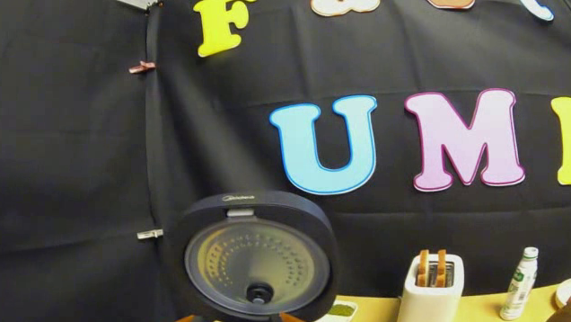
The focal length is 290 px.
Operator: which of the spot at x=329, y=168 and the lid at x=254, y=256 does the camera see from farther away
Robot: Comparing the spot at x=329, y=168 with the lid at x=254, y=256, the object at greater depth is the spot at x=329, y=168.
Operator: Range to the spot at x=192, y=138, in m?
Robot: The distance between the lens and the spot at x=192, y=138 is 1.008 m.
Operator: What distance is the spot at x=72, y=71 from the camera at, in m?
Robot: Looking through the camera, the spot at x=72, y=71 is about 0.747 m away.
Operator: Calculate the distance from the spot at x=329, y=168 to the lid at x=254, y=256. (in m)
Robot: In the real scene, the spot at x=329, y=168 and the lid at x=254, y=256 are separated by 0.518 m, point to point.
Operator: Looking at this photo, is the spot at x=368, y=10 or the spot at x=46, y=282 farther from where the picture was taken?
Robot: Of the spot at x=368, y=10 and the spot at x=46, y=282, the more distant from the viewpoint is the spot at x=368, y=10.
